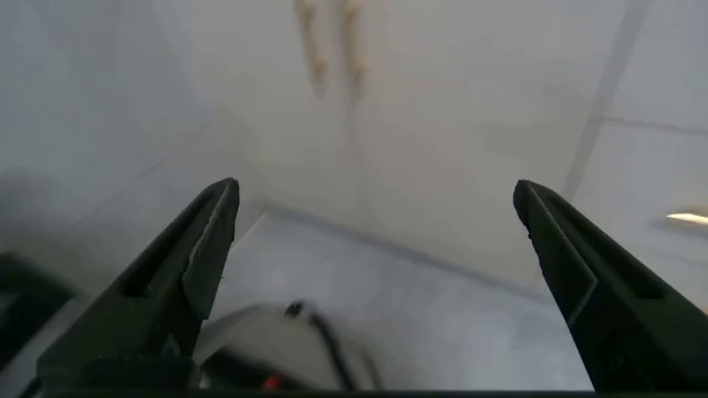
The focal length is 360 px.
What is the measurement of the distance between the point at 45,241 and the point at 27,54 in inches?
13.82

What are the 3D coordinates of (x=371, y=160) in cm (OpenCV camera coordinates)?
(4.3, -8.5, 82.4)

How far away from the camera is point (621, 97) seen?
493 mm

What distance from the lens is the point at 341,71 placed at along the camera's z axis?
687 millimetres

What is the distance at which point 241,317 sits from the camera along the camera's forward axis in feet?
2.470

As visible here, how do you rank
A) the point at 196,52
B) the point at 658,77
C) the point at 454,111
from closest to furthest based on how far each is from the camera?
the point at 658,77, the point at 454,111, the point at 196,52

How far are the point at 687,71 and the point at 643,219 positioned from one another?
0.264m

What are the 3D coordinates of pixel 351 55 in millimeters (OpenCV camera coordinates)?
(-2, -257, 651)

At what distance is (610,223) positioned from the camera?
2.085ft

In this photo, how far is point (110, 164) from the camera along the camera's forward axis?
78.7cm

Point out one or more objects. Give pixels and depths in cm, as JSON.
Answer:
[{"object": "floor", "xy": [444, 321], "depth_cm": 91.3}]

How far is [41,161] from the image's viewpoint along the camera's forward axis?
2.231 feet

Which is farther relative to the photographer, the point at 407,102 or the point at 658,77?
the point at 407,102

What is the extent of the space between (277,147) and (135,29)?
0.400m

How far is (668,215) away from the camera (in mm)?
573

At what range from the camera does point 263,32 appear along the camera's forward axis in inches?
27.93

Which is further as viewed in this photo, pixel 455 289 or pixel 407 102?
pixel 455 289

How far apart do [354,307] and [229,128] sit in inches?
23.69
